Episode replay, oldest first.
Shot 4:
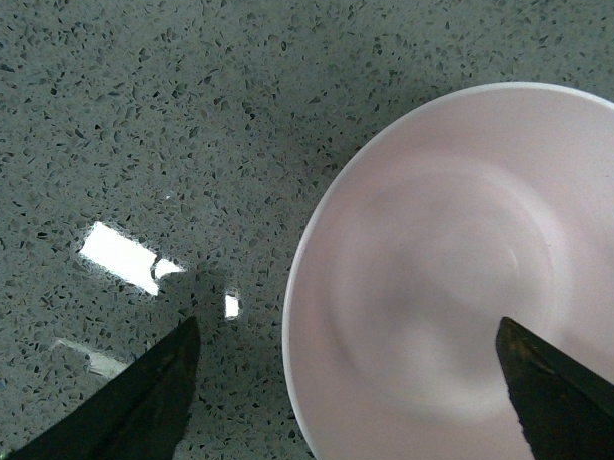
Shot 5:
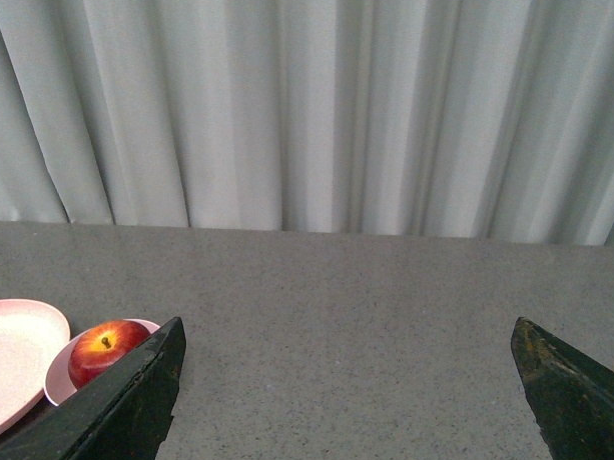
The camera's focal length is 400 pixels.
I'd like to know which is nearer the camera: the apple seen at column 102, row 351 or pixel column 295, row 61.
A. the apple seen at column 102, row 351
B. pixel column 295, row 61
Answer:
A
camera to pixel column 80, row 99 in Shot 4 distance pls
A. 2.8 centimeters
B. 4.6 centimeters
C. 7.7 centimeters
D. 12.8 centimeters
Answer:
D
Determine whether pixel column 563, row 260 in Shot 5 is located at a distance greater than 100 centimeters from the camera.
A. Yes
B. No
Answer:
B
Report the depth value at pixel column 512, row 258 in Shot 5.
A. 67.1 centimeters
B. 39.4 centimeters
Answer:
A
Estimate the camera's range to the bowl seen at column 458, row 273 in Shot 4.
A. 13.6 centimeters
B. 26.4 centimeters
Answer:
A
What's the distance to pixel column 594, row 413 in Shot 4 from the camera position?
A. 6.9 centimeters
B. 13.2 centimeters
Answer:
A
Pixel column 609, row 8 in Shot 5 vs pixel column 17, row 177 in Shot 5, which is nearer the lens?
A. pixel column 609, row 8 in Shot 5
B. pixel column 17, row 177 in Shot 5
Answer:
A
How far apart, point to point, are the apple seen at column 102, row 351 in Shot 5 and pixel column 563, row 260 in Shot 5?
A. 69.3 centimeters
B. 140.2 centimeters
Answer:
A
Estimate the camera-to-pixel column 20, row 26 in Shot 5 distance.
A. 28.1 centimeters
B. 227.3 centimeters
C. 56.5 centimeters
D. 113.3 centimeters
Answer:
C
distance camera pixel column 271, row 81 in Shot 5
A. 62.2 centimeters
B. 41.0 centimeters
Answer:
A
